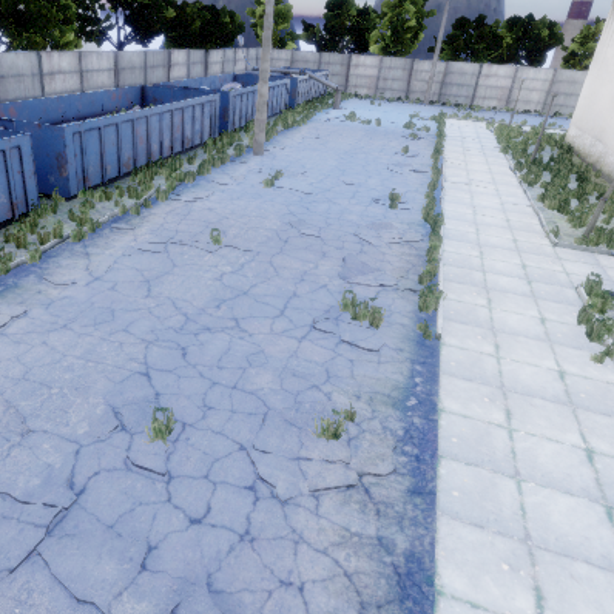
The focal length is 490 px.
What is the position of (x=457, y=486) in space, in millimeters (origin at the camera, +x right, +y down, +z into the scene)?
(1841, 2263, 6793)

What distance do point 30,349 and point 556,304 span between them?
432 inches

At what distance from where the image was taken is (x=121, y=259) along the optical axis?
1120 centimetres

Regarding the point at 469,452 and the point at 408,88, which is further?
the point at 408,88

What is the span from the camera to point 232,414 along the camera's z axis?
23.8ft

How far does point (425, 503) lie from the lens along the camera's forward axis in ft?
21.2

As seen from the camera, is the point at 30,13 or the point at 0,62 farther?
the point at 30,13

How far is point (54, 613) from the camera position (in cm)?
450

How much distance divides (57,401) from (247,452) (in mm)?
2870

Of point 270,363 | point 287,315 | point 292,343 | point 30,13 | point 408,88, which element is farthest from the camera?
point 408,88

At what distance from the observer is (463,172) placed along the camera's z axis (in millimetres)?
23076

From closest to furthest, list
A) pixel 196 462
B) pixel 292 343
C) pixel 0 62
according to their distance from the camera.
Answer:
pixel 196 462
pixel 292 343
pixel 0 62

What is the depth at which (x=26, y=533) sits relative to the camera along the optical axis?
506 cm

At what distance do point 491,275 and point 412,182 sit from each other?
857 centimetres

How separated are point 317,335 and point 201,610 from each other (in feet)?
17.8

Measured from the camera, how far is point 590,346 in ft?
34.4

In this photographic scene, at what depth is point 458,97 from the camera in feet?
155

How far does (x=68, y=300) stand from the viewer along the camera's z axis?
9.33m

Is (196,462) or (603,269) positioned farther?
(603,269)

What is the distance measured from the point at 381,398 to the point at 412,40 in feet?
159

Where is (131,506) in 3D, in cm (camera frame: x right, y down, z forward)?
(-207, 232, 565)

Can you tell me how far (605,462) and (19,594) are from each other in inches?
296

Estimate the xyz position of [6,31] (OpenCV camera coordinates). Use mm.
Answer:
(-12995, -11960, 19066)
